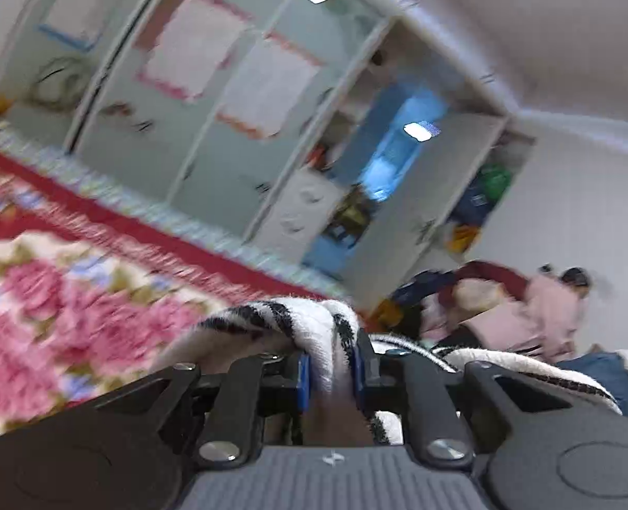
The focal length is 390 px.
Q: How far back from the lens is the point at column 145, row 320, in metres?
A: 0.88 m
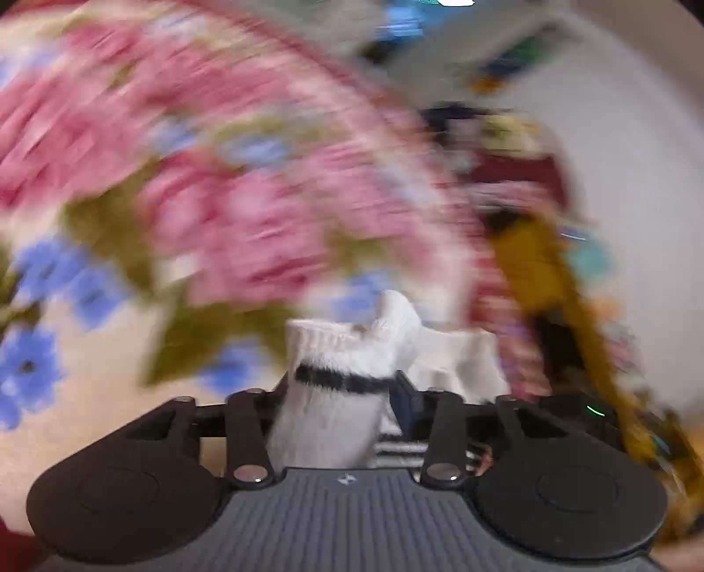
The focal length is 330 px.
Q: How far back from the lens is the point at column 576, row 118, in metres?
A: 1.65 m
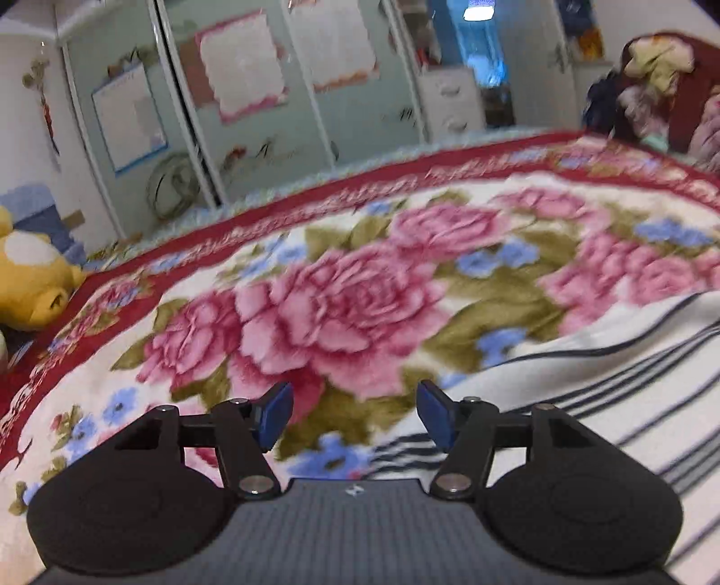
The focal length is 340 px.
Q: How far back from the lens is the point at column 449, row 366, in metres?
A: 0.26 m
